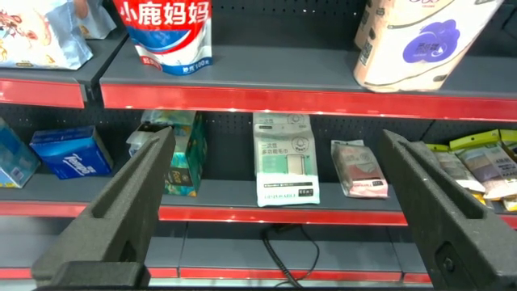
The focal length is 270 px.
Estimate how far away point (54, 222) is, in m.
1.040
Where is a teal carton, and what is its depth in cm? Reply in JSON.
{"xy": [18, 158], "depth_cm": 70.7}
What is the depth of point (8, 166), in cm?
67.8
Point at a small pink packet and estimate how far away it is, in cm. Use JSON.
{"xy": [359, 173], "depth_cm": 76.2}
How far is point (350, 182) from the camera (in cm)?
74.5
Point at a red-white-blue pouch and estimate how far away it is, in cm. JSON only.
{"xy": [167, 23], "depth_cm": 39.1}
